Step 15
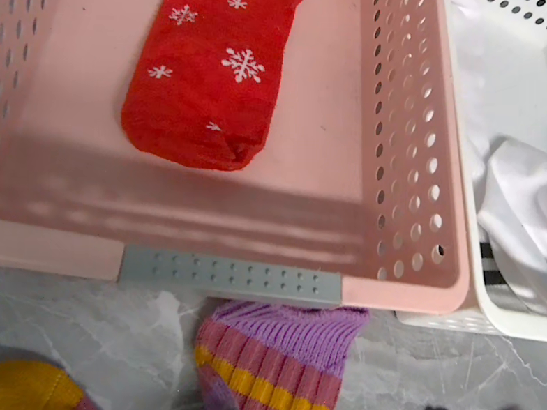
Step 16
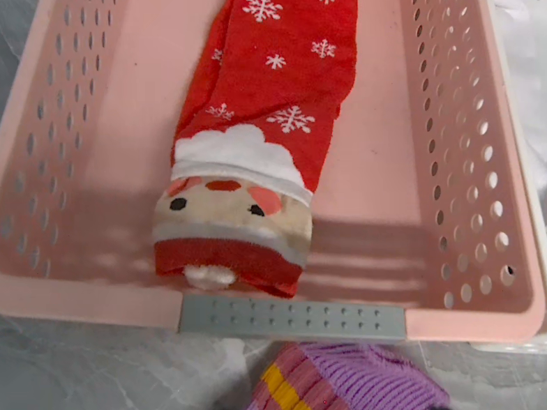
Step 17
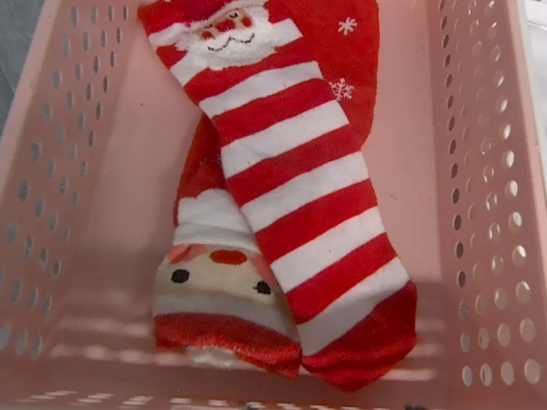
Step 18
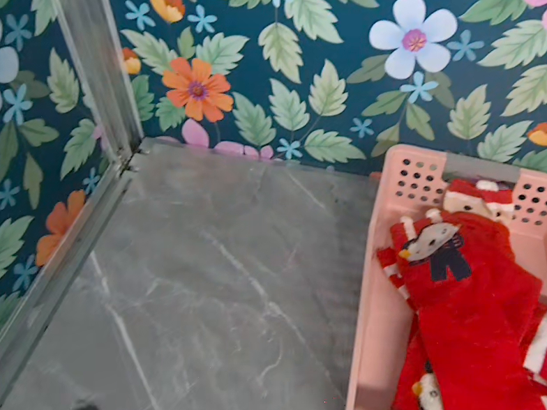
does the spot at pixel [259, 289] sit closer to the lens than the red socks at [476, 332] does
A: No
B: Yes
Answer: A
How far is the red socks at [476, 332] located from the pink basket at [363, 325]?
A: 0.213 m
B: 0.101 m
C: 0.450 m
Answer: B
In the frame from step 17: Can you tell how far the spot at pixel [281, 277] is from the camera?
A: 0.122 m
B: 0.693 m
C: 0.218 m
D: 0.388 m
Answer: C
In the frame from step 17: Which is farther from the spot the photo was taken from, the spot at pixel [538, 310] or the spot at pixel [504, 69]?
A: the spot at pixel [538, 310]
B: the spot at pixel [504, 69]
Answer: B
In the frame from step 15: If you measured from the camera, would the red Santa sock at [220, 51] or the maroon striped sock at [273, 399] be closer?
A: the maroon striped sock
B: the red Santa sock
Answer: A
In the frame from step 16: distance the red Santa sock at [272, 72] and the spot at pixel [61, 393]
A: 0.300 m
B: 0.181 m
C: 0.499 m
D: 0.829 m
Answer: B
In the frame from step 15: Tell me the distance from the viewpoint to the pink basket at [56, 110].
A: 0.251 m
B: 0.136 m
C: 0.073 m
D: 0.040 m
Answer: A
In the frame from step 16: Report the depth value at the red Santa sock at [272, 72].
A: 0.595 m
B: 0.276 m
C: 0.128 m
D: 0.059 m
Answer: B
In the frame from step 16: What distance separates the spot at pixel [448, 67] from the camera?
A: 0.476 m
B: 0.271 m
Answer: B
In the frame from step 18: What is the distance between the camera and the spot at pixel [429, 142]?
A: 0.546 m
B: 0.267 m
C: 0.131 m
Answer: A
